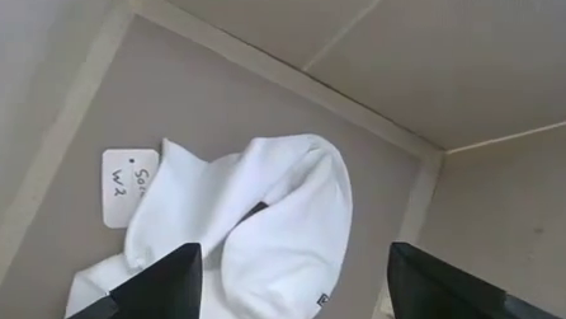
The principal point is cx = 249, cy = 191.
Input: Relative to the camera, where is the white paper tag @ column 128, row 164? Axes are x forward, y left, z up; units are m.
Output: (0.266, 0.081, 0.017)
